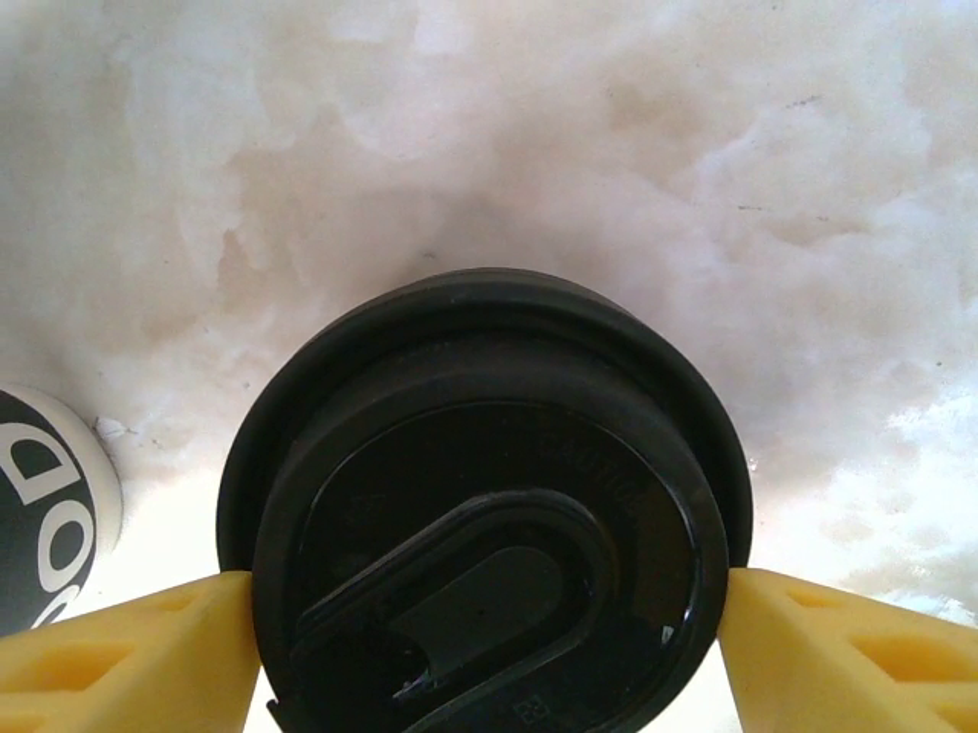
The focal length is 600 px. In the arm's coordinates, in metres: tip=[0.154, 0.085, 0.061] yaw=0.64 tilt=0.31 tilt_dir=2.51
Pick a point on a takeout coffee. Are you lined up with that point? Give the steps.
Takeout coffee: at (489, 504)
Where the gripper would land: (493, 599)
Gap right in the image ≈ 0.000 m
Gap up in the image ≈ 0.017 m
Image right, in the arm's axes = (cos(yaw), sin(yaw)) = (cos(0.64), sin(0.64)) = (0.802, 0.597)
Image up, in the arm's axes = (-sin(yaw), cos(yaw)) = (-0.597, 0.802)
Move = gap right * image right + gap up * image up = 0.000 * (0.802, 0.597) + 0.017 * (-0.597, 0.802) = (-0.010, 0.014) m
Target = tip + move = (0.154, 0.085) + (-0.010, 0.014) = (0.144, 0.099) m
Length of the move = sqrt((-0.010)^2 + 0.014^2) = 0.017 m
Lined up (within 0.02 m)? 0.017 < 0.02, so yes
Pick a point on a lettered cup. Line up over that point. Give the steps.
Lettered cup: at (43, 512)
Where the gripper would land: (493, 599)
Gap right in the image ≈ -0.098 m
Gap up in the image ≈ 0.001 m
Image right, in the arm's axes = (cos(yaw), sin(yaw)) = (cos(0.64), sin(0.64)) = (0.802, 0.597)
Image up, in the arm's axes = (-sin(yaw), cos(yaw)) = (-0.597, 0.802)
Move = gap right * image right + gap up * image up = -0.098 * (0.802, 0.597) + 0.001 * (-0.597, 0.802) = (-0.079, -0.058) m
Target = tip + move = (0.154, 0.085) + (-0.079, -0.058) = (0.075, 0.027) m
Length of the move = sqrt((-0.079)^2 + (-0.058)^2) = 0.098 m
Lined up already (within 0.02 m)? 0.098 >= 0.02, so no
